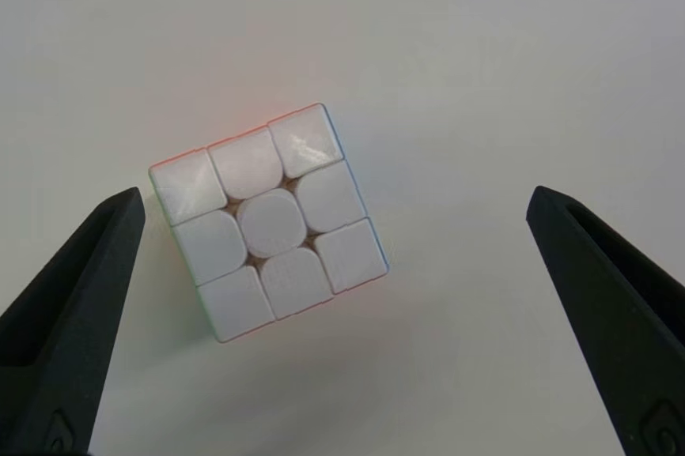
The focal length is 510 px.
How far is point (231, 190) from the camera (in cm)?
15.0
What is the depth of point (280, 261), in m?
0.15
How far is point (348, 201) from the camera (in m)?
0.15
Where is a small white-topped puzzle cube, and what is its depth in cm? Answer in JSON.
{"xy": [259, 194], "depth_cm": 15.1}
